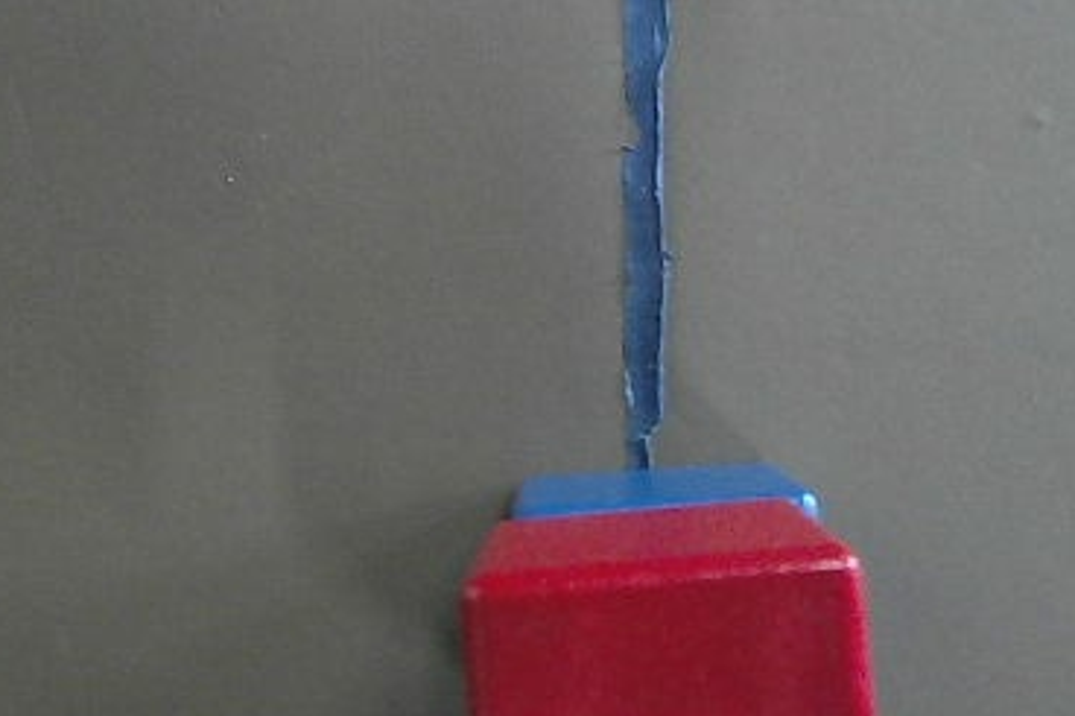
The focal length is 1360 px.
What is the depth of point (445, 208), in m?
0.28
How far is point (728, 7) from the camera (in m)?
0.29
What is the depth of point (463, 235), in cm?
28.1
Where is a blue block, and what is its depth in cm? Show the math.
Pixel: (576, 495)
Opposite edges: (518, 492), (810, 492)
Span in pixels = 810 - 518 = 292 px
Actual span ≈ 6.0 cm
Distance from the camera = focal length · actual span / span in pixels = 1360 · 6.0 / 292 = 27.9 cm
